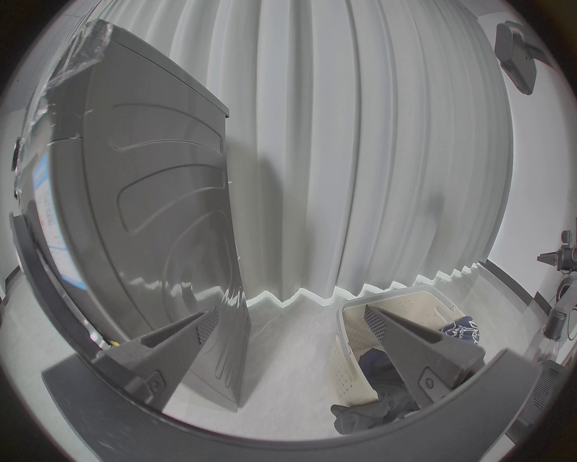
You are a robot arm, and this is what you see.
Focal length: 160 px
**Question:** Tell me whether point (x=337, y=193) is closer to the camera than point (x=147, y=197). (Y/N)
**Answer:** N

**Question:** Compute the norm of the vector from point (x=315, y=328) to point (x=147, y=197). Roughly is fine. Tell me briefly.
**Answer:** That's roughly 30 inches.

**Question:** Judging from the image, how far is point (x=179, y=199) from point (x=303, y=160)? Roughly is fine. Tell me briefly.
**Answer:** My estimate is 19 inches.

